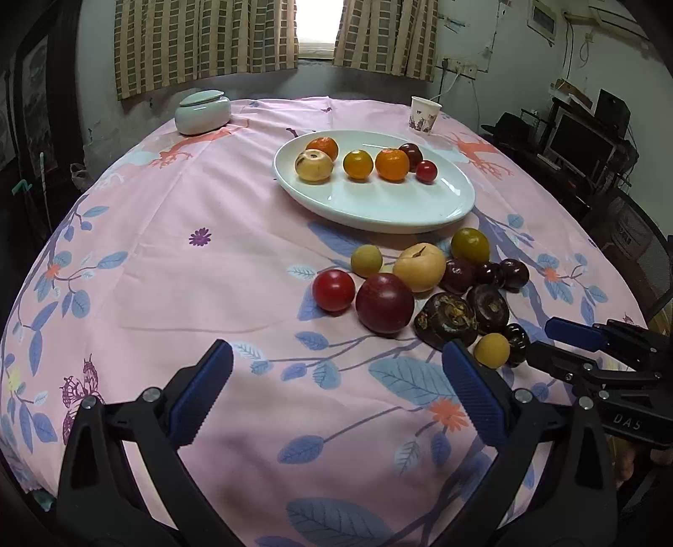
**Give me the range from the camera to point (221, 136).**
427 mm or so.

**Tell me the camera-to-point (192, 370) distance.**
Roughly 80 mm.

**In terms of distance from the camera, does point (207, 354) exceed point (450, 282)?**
No

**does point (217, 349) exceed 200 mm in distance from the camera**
No

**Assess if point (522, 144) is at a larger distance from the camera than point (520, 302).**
Yes

